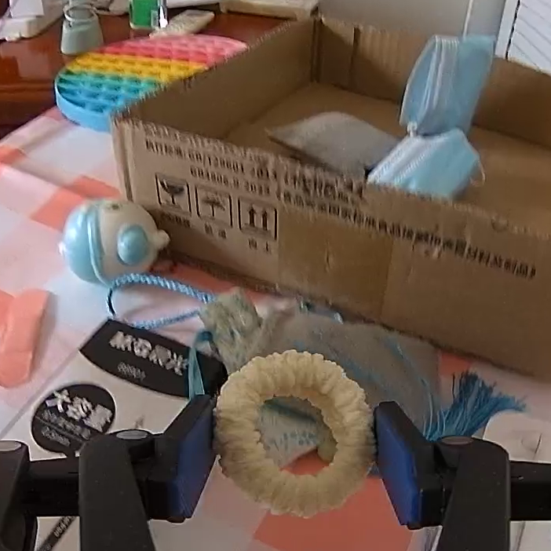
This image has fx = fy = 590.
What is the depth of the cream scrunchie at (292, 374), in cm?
13.9
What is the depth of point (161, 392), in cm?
22.7
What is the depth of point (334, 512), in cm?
21.6
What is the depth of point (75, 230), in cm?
28.0
